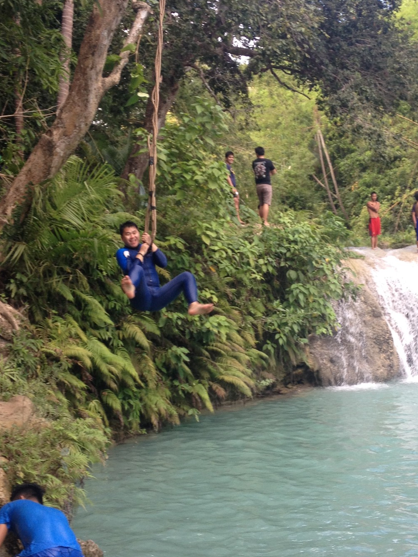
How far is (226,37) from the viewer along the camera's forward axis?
48.4 ft

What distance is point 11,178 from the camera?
994 centimetres

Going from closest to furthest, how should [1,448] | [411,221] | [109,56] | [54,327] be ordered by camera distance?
1. [1,448]
2. [54,327]
3. [109,56]
4. [411,221]

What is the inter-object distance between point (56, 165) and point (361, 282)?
8.34 m

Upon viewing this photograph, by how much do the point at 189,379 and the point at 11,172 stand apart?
13.4ft

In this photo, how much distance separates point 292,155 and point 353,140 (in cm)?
1858

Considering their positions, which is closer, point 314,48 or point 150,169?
point 150,169

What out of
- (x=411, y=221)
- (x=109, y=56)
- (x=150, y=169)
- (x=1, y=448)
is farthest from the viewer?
(x=411, y=221)

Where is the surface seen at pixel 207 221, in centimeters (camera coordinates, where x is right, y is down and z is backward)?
(-2, -94, -1237)

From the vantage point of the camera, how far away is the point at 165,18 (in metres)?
13.9

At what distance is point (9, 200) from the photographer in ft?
31.3

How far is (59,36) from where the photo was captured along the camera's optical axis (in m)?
12.1

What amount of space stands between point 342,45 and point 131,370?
33.0 feet

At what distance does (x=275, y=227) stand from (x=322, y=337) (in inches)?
95.5

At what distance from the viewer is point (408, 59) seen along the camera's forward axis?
56.6 ft

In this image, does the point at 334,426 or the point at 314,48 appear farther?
the point at 314,48

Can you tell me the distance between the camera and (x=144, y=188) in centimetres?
1253

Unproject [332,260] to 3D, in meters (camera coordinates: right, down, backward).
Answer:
(2.40, -0.34, -14.43)

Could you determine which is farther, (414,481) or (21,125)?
(21,125)

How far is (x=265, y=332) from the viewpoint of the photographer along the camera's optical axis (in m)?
13.7

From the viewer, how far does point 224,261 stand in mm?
12321

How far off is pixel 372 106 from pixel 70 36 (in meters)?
7.99

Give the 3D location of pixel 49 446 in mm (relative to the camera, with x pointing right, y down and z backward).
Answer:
(-1420, 1500, -6676)
